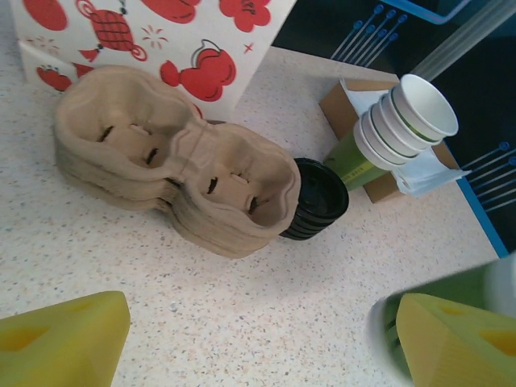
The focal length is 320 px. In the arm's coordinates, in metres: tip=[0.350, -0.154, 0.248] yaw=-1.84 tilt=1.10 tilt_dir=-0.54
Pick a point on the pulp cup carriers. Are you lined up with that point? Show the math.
Pulp cup carriers: at (176, 173)
Where the gripper would land if it went straight down: (135, 357)
Gap right in the picture ≈ -0.010 m (measured parallel to the ground, though from here the point appears right of the landing spot)
Gap up in the picture ≈ 0.128 m
Picture right, in the arm's axes = (cos(yaw), sin(yaw)) = (cos(-1.84), sin(-1.84)) = (-0.266, -0.964)
Picture up, in the arm's axes = (-sin(yaw), cos(yaw)) = (0.964, -0.266)
Move = gap right * picture right + gap up * picture up = -0.010 * (-0.266, -0.964) + 0.128 * (0.964, -0.266) = (0.126, -0.024) m
Goal = tip + move = (0.350, -0.154) + (0.126, -0.024) = (0.476, -0.178) m
Length of the move = sqrt(0.126^2 + (-0.024)^2) = 0.128 m
Lined up (within 0.02 m)? 0.128 >= 0.02, so no
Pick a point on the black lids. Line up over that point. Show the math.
Black lids: at (318, 197)
Where the gripper would land if it went straight down: (135, 357)
Gap right in the picture ≈ 0.174 m
Gap up in the picture ≈ 0.184 m
Picture right, in the arm's axes = (cos(yaw), sin(yaw)) = (cos(-1.84), sin(-1.84)) = (-0.266, -0.964)
Picture up, in the arm's axes = (-sin(yaw), cos(yaw)) = (0.964, -0.266)
Move = gap right * picture right + gap up * picture up = 0.174 * (-0.266, -0.964) + 0.184 * (0.964, -0.266) = (0.131, -0.217) m
Goal = tip + move = (0.350, -0.154) + (0.131, -0.217) = (0.481, -0.371) m
Length of the move = sqrt(0.131^2 + (-0.217)^2) = 0.253 m
Lined up to begin with (within 0.02 m)? 0.253 >= 0.02, so no
